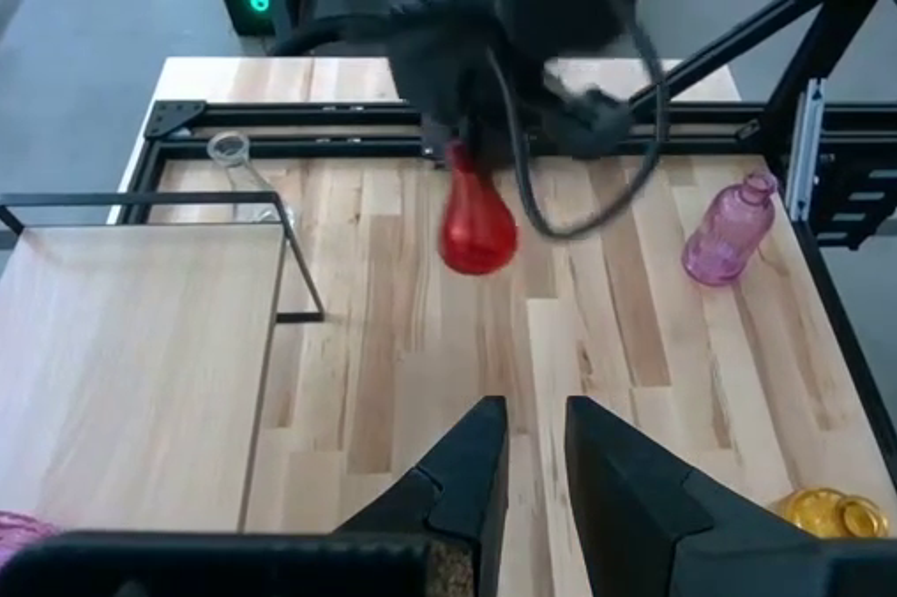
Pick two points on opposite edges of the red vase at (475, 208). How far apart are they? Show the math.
True span: about 4.9 cm
Opposite edges: (445, 208), (507, 208)
Apparent span = 507 - 445 = 62 px
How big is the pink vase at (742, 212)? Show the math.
True span: about 13.0 cm
Opposite edges: (699, 279), (768, 173)
Apparent span = sqrt((768 - 699)^2 + (279 - 173)^2) = 126 px
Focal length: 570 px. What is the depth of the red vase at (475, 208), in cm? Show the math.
Depth = focal length * true span / apparent span = 570 * 4.9 / 62 = 45.0 cm
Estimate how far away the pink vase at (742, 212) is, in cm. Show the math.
Depth = focal length * true span / apparent span = 570 * 13.0 / 126 = 58.8 cm
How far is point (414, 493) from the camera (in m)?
0.07
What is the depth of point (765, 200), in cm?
52.5
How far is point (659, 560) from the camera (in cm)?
6.3
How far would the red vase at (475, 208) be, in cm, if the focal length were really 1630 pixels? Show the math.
Depth = focal length * true span / apparent span = 1630 * 4.9 / 62 = 128.8 cm
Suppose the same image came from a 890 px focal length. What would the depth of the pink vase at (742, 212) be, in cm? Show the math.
Depth = focal length * true span / apparent span = 890 * 13.0 / 126 = 91.8 cm
